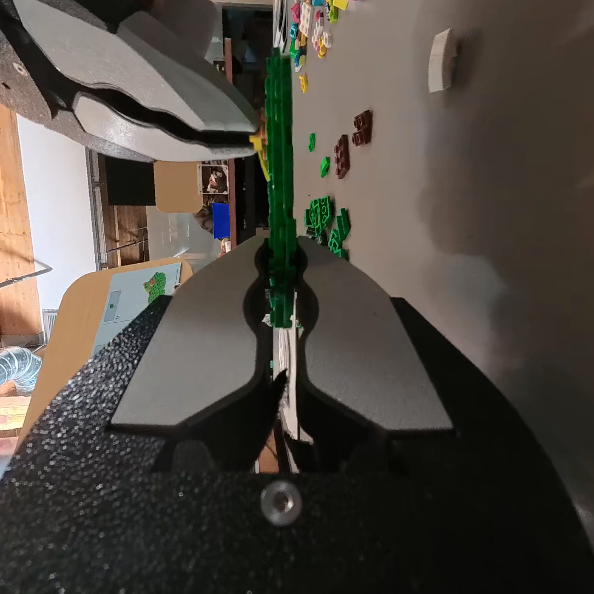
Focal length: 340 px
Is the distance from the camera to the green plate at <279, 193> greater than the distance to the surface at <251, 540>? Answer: yes
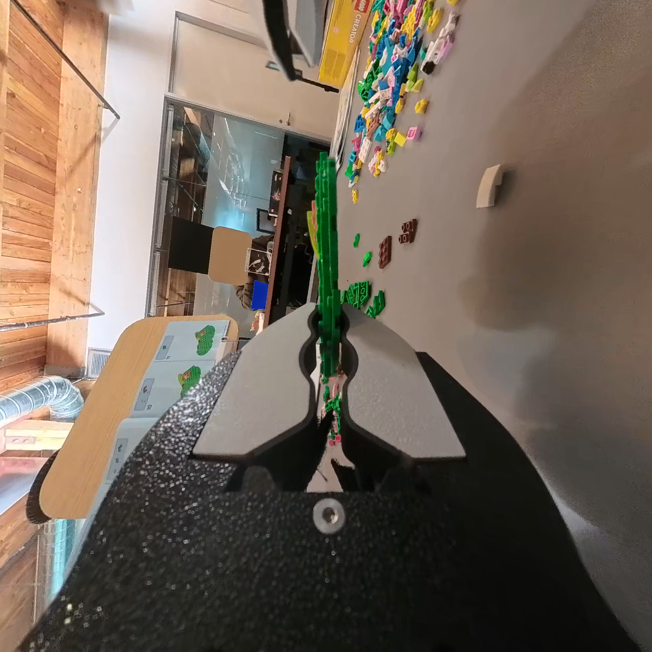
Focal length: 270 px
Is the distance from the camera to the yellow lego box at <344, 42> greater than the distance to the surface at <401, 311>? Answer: yes
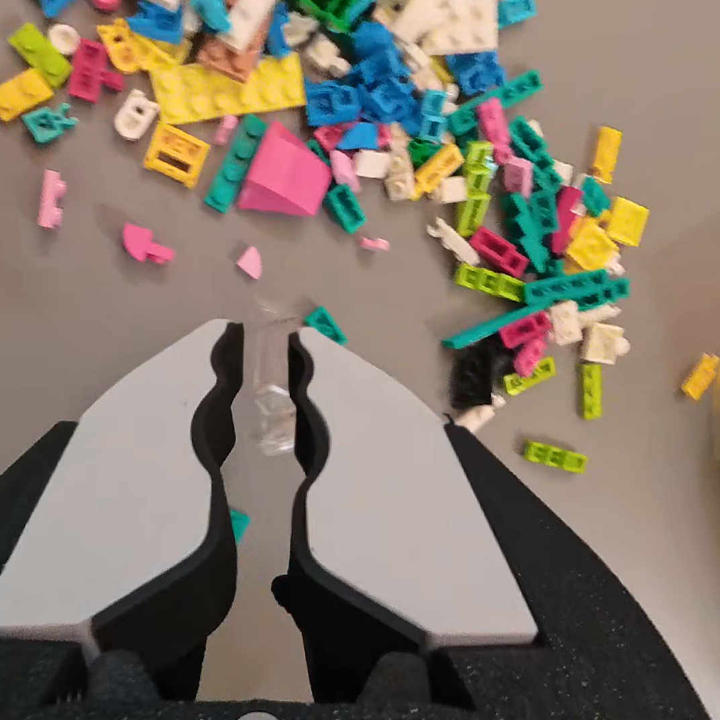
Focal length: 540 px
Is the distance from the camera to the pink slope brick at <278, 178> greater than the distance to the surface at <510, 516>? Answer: yes
